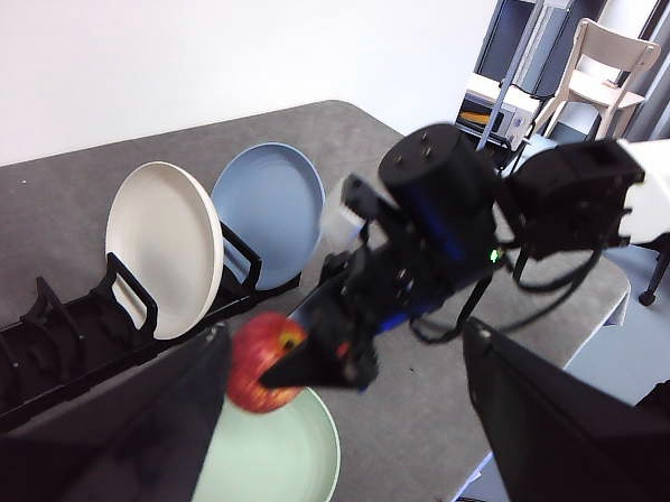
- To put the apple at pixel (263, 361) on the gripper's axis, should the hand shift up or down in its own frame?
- down
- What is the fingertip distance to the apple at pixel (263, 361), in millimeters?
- 264 millimeters
